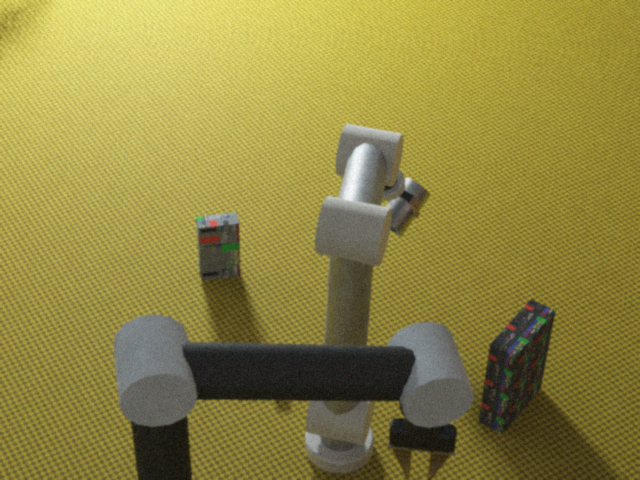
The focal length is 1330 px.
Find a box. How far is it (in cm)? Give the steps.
Location: (218, 246)
Edge pixels: (198, 247), (239, 245)
Size in the image = sqrt((239 - 198)^2 + (247 - 245)^2) = 41 px
True size: about 9.1 cm
Depth = focal length * true size / size in the image = 1330 * 9.1 / 41 = 295.2 cm
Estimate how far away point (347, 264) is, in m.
2.317
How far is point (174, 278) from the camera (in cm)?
301.2
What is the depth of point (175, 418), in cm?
183.6
